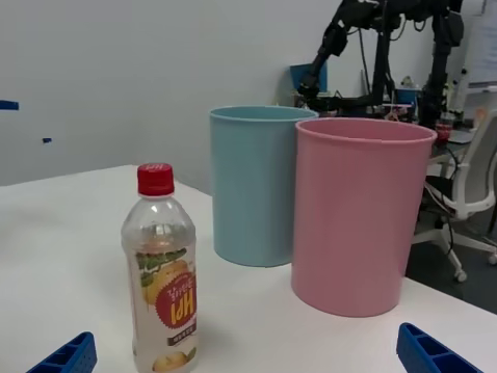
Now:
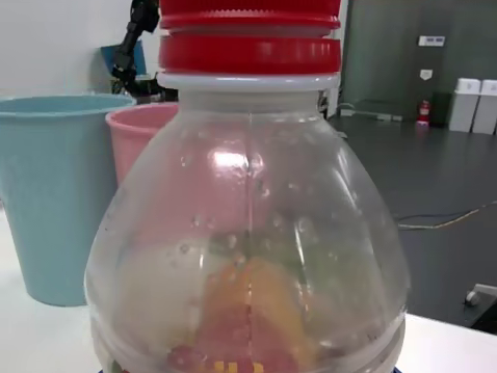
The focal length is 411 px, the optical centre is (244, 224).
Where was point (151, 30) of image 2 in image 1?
[337, 54]
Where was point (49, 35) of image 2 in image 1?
[250, 56]
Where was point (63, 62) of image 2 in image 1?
[257, 79]
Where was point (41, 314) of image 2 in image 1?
[222, 266]
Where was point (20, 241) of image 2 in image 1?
[217, 210]
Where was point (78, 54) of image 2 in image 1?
[270, 72]
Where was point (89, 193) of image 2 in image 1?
[273, 181]
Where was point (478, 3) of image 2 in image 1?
out of view
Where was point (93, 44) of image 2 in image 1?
[284, 63]
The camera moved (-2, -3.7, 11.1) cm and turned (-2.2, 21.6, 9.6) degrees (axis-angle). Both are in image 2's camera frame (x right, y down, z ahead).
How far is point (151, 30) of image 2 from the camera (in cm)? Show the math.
In image 1: (337, 54)
Lens distortion: small
Without the rotation = (337, 54) rotated by (2.2, -21.6, -9.6) degrees = (149, 35)
Disparity in y = 35 − 30 = 5 px, too small to triangulate
Depth by eye ≈ 103.0 cm
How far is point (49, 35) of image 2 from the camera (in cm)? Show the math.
In image 1: (250, 56)
Lens distortion: small
Without the rotation = (250, 56) rotated by (2.2, -21.6, -9.6) degrees = (54, 37)
Disparity in x = 54 − 49 = 5 px, too small to triangulate
Depth by eye ≈ 167.3 cm
